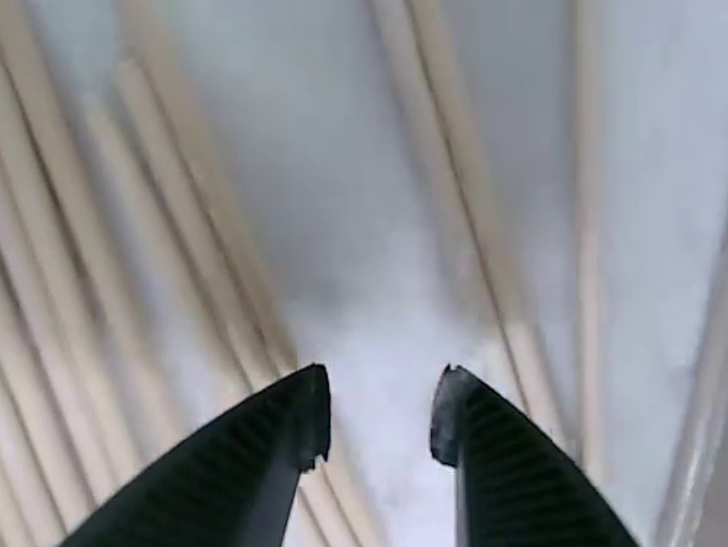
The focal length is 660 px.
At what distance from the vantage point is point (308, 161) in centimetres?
14.2

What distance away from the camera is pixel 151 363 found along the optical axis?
0.478ft

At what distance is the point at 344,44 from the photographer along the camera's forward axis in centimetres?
13.7

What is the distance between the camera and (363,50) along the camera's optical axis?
0.138m

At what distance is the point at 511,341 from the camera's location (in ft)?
0.555

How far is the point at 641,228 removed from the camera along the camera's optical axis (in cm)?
17.0

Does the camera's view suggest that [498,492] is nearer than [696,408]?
Yes

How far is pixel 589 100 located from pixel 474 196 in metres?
0.034

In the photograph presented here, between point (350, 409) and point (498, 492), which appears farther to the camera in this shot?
point (350, 409)

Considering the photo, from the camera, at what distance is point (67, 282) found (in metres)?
0.134

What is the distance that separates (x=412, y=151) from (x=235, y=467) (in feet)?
0.264

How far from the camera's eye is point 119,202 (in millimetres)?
134

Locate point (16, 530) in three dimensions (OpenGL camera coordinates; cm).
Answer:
(-8.0, -5.9, -14.9)

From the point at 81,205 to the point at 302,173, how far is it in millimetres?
46

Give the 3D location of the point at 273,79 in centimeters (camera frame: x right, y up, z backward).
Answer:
(-1.9, 4.0, -13.4)

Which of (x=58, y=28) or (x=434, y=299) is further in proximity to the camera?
(x=434, y=299)

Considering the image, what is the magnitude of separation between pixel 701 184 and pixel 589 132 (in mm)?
36
